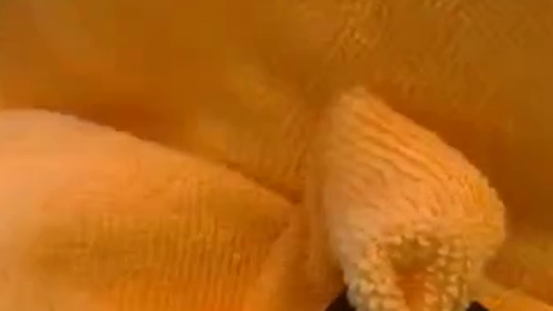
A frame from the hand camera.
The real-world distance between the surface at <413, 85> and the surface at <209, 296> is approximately 2.5 inches.
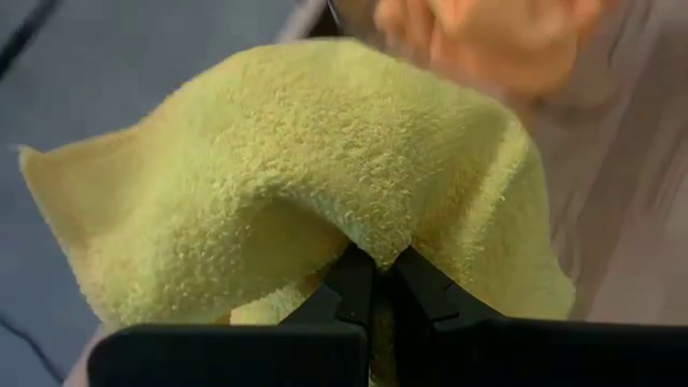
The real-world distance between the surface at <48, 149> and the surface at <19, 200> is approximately 7.7 inches.
